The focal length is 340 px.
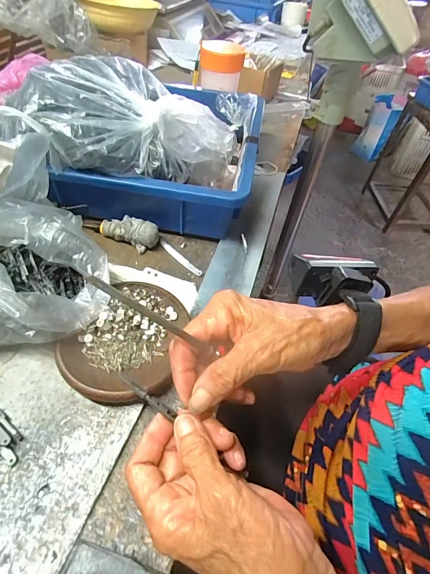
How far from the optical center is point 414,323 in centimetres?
28.5

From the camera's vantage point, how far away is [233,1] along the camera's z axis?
1074mm

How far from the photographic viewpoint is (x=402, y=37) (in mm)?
415

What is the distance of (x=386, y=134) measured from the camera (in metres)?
1.663

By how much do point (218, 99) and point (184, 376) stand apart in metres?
0.432

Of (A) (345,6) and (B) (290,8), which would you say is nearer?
(A) (345,6)

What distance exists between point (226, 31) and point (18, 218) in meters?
1.051

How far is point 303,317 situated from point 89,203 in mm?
287

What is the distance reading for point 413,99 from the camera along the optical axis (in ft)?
4.041

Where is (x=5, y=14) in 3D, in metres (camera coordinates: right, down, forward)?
(-0.366, -0.474, 0.531)

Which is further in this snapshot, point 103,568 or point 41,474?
point 41,474

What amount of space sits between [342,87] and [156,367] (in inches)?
22.29

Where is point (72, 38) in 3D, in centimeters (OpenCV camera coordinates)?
(-26.5, -46.2, 57.6)

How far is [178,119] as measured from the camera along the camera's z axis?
1.120ft

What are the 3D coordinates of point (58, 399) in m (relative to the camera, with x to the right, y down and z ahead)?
(-0.127, 0.089, 0.277)

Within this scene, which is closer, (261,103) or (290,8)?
(261,103)

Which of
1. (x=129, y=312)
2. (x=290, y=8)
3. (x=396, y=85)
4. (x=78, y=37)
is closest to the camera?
(x=129, y=312)

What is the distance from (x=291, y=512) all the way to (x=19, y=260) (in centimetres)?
27.8

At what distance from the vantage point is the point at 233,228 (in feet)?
1.347

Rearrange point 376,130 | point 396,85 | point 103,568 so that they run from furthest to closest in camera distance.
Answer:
point 396,85, point 376,130, point 103,568

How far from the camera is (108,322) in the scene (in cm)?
30.2

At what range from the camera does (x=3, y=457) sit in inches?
9.72

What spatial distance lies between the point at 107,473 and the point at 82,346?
10.0cm
